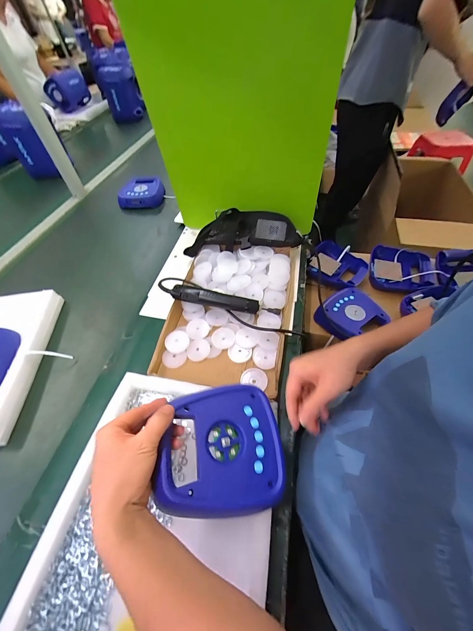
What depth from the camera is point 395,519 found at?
20.5cm

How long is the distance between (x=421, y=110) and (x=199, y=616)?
269.8cm

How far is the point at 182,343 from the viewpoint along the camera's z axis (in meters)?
0.528

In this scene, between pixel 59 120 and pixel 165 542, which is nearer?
pixel 165 542

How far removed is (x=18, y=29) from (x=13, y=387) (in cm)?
215.4

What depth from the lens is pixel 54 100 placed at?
1474 millimetres

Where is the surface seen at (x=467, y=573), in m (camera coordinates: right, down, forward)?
(0.144, 0.160, 0.151)

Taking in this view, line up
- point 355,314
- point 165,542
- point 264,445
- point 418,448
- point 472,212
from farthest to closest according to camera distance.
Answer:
point 472,212 → point 355,314 → point 264,445 → point 165,542 → point 418,448

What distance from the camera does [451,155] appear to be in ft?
5.623

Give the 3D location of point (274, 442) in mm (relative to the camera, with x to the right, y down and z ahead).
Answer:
(53, 180, 345)

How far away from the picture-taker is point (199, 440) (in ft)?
1.075

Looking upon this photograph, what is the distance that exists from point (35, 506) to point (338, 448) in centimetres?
46.7

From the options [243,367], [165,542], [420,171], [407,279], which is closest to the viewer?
[165,542]

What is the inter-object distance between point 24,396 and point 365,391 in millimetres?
624

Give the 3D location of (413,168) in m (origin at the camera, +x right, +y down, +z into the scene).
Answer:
(0.973, -0.810, 1.340)

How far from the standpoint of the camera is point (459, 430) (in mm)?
197

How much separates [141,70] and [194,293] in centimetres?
41.6

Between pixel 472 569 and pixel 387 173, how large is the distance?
1846 millimetres

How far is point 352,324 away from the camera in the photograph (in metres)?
0.636

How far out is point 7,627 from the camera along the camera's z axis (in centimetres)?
28.5

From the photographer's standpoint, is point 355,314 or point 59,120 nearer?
point 355,314

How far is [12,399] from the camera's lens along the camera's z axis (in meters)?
0.465
